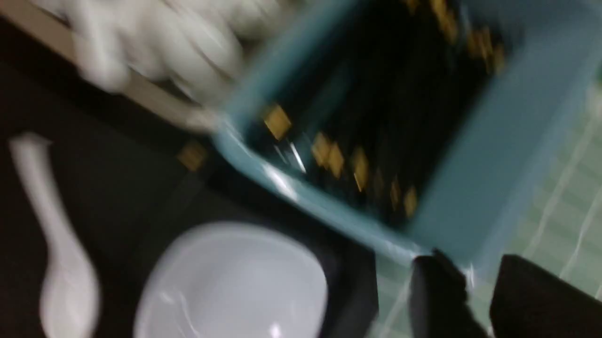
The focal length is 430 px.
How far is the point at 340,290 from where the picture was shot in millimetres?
331

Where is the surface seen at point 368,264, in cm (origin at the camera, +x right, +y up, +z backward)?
(4.5, -6.8, -32.8)

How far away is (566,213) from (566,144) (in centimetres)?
6.6

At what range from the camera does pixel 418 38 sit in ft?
1.156

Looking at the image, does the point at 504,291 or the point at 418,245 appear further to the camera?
the point at 418,245

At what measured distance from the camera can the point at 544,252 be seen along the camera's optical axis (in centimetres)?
39.4

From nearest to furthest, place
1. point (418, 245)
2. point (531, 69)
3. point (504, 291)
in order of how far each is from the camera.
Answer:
point (504, 291) < point (418, 245) < point (531, 69)

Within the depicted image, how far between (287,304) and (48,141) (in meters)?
0.207

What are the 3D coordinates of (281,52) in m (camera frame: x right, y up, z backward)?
(-0.017, 0.076, -0.260)

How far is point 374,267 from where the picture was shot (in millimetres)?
330

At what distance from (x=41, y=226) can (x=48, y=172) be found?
0.038 meters

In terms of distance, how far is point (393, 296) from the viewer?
14.04 inches

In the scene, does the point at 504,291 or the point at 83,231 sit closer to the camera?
the point at 504,291

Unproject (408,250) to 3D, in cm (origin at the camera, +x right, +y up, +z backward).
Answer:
(6.1, -4.6, -26.5)

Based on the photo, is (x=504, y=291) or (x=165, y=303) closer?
(x=504, y=291)

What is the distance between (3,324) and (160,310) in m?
0.107

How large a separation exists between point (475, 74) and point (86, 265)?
340 mm

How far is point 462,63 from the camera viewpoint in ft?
1.198

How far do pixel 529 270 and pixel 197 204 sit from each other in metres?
0.261

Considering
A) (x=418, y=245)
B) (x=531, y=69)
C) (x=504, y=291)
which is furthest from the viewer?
(x=531, y=69)

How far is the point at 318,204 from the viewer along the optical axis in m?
0.253

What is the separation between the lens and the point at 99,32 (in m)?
0.272

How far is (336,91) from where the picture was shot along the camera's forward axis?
32.8 cm
